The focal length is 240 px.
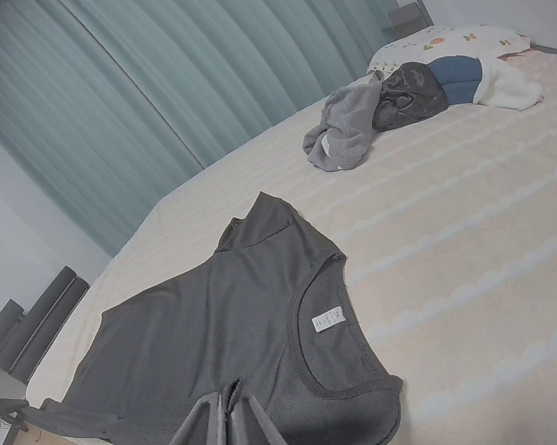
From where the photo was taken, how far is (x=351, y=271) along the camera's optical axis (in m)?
0.28

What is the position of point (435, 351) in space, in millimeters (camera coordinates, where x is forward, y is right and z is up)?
(162, 131, -94)

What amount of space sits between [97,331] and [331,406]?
64.4cm

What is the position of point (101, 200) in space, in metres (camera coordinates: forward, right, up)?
(1.930, -1.682, 0.285)

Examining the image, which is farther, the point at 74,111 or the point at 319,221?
the point at 74,111

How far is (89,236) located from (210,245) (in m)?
2.55

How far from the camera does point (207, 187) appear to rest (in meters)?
1.03

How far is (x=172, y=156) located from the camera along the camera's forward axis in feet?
5.74

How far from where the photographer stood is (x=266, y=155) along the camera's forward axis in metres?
0.88

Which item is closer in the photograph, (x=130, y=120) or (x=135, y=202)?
(x=130, y=120)

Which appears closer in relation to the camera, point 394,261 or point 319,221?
point 394,261

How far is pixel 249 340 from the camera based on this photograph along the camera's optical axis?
251mm

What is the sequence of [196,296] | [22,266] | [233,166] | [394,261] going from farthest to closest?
[22,266] → [233,166] → [196,296] → [394,261]

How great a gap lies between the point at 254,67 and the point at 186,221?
122.2cm

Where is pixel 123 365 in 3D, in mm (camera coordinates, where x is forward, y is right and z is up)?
(308, -264, -245)

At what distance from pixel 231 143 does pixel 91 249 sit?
1968 millimetres

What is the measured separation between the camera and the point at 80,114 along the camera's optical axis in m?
1.48

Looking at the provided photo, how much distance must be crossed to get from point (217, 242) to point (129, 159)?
174.0 centimetres

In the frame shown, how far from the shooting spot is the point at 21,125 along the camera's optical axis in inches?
54.91

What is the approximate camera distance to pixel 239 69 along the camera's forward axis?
1.46m

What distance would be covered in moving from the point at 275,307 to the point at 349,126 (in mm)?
366

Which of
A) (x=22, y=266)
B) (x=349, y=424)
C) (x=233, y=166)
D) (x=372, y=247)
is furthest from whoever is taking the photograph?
(x=22, y=266)

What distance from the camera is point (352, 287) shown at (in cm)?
25.6
